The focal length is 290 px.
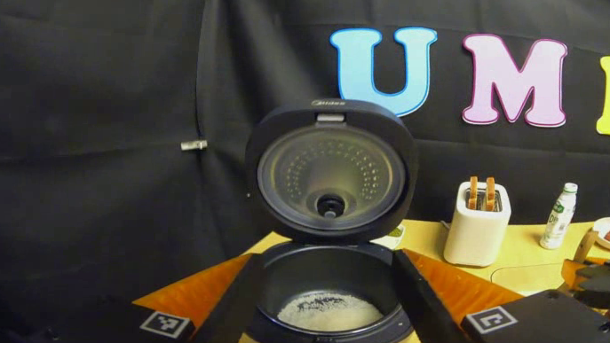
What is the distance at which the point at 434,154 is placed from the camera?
2.686 feet

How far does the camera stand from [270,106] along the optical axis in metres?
0.942

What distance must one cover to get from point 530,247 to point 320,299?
0.576 m

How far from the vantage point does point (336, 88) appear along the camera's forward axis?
2.821ft

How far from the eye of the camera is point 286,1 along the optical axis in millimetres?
820

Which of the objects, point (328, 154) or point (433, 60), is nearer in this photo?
point (328, 154)

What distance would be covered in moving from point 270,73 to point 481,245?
85.9 cm

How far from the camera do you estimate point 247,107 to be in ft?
3.254

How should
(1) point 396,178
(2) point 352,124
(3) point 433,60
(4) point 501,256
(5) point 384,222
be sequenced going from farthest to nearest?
1. (3) point 433,60
2. (4) point 501,256
3. (5) point 384,222
4. (1) point 396,178
5. (2) point 352,124

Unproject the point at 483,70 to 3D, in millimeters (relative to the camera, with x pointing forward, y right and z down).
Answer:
(675, 537, -324)

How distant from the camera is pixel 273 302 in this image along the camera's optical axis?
397 millimetres

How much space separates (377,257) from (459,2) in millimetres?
842

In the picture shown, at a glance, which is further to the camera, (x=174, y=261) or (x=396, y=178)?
(x=174, y=261)

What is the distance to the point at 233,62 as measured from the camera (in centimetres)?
95.4

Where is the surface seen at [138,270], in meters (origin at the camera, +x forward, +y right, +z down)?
(0.818, -0.578, 0.423)

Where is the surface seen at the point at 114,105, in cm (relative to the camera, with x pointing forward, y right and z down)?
(69.1, -58.0, -19.5)

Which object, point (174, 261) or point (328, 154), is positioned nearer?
point (328, 154)

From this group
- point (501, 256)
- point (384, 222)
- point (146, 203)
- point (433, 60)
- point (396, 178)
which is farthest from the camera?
point (146, 203)

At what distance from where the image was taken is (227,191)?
1102 millimetres

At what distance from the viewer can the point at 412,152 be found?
33.7 centimetres

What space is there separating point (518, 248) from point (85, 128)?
1232mm

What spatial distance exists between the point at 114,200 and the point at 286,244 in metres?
0.624

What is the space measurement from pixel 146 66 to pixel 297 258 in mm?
796
